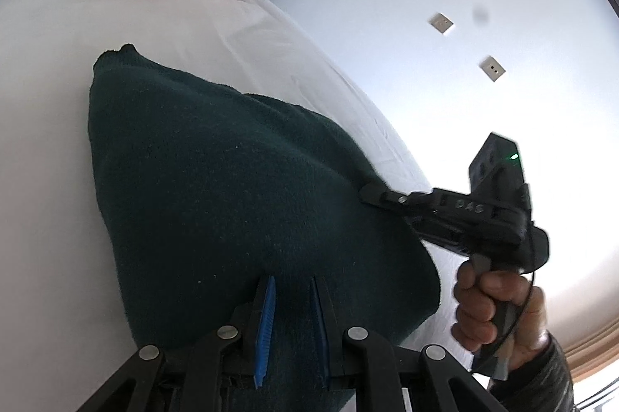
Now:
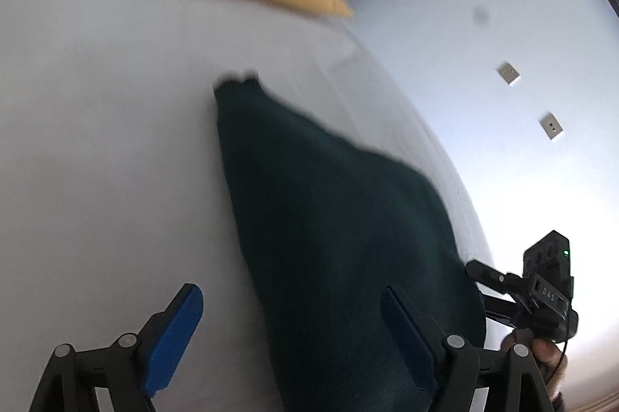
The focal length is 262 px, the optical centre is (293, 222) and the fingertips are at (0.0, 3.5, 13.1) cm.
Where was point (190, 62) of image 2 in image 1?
[79, 52]
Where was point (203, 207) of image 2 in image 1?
[72, 184]
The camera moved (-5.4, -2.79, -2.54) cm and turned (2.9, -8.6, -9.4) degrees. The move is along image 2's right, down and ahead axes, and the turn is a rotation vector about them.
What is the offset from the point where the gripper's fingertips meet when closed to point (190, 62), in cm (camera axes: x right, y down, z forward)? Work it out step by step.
In image 1: (79, 52)
Lens distortion: too large to triangulate
Depth ≈ 21.9 cm
Right of the camera ≈ -10.8 cm
Down from the camera ≈ -16.7 cm
Offset = (right, down, depth) - fingertips = (-10.8, -16.7, 21.9) - (0.0, 3.5, 13.1) = (-10.8, -20.2, 8.8) cm
Between the fingers? no
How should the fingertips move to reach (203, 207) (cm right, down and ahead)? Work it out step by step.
In image 1: (72, 184)
Lens distortion: too large to triangulate
Depth ≈ 16.4 cm
Right of the camera ≈ -5.9 cm
Down from the camera ≈ -1.0 cm
Offset = (right, down, depth) - fingertips = (-5.9, -1.0, 16.4) - (0.0, 3.5, 13.1) = (-5.9, -4.5, 3.3) cm
Between the fingers? no
